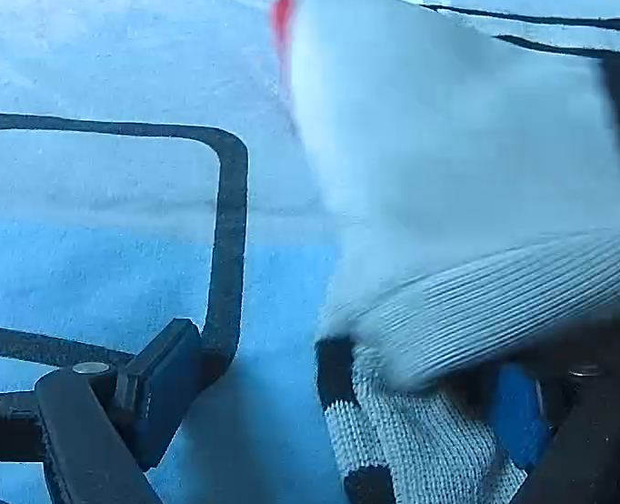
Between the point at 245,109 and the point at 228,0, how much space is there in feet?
0.31

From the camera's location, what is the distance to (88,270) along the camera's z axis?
17.7 centimetres

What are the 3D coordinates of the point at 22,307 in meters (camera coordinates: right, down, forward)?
(-0.073, 0.015, 0.165)

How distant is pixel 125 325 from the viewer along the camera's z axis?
16.5 cm

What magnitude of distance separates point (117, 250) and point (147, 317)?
0.081 feet

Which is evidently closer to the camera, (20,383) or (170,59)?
(20,383)

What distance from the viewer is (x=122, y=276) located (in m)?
0.18

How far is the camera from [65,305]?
0.550ft

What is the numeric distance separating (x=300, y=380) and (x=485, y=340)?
55 mm

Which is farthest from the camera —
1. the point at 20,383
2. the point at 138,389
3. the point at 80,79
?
the point at 80,79

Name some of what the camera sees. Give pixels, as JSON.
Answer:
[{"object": "striped knit sweater", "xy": [473, 130]}]

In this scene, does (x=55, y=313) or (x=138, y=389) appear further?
(x=55, y=313)

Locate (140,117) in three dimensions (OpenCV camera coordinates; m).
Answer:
(-0.058, -0.045, 0.227)

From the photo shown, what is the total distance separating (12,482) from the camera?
12.3 centimetres

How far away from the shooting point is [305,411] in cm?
15.5

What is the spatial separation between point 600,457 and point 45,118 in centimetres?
20.5

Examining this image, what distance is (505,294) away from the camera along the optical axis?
0.399 ft

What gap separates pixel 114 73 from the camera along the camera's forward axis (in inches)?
9.68
